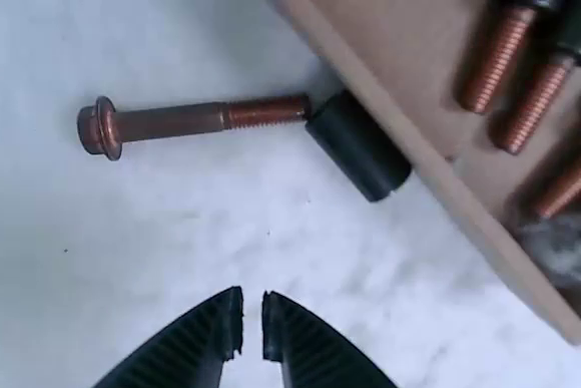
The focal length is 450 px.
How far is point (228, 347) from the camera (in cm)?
11.8
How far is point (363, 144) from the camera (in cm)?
14.4
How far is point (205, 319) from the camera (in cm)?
11.6
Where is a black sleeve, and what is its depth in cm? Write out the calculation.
Position in the image: (360, 146)
Edges: (321, 104), (395, 189)
Size in the image = sqrt((395 - 321)**2 + (189 - 104)**2) = 113 px
Physical size ~ 3.7 cm
Depth = focal length * physical size / size in the image = 450 * 3.7 / 113 = 14.7 cm
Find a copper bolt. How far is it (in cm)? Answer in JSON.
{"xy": [190, 118], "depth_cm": 15.0}
